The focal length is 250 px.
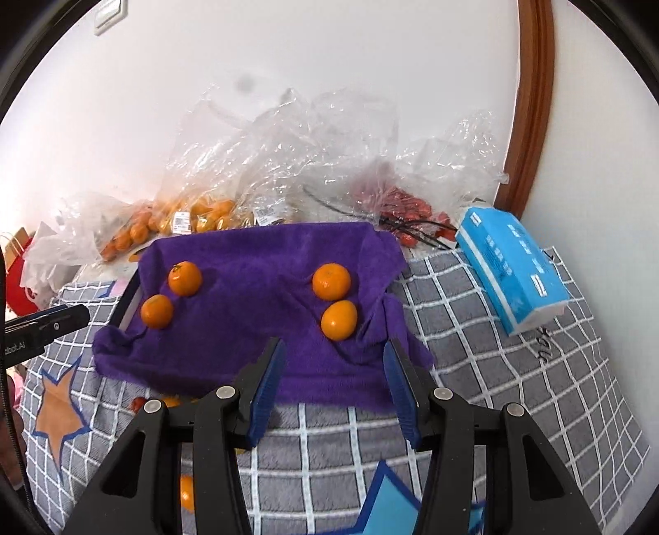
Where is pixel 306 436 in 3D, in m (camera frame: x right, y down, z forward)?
(-0.023, 0.128, 0.178)

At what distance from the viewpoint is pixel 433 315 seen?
0.255m

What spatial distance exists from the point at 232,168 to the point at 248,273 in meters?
0.178

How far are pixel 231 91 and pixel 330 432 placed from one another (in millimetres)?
481

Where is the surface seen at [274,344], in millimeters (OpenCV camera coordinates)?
(-24, 26, 100)

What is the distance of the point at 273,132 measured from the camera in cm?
29.4

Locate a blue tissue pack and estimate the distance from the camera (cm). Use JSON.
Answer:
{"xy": [511, 272], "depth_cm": 21.5}

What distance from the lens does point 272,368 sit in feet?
0.292

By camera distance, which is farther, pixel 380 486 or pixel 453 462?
pixel 380 486

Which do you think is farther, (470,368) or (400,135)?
(400,135)

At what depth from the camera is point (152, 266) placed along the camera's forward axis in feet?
0.953

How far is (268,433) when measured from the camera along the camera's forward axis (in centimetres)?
18.0

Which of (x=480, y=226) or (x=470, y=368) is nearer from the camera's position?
(x=470, y=368)

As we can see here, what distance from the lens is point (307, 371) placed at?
0.704 ft

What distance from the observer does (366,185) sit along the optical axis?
0.963ft

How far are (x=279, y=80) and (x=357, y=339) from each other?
0.396m

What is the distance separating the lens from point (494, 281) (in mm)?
243

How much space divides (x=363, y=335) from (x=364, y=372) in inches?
1.68
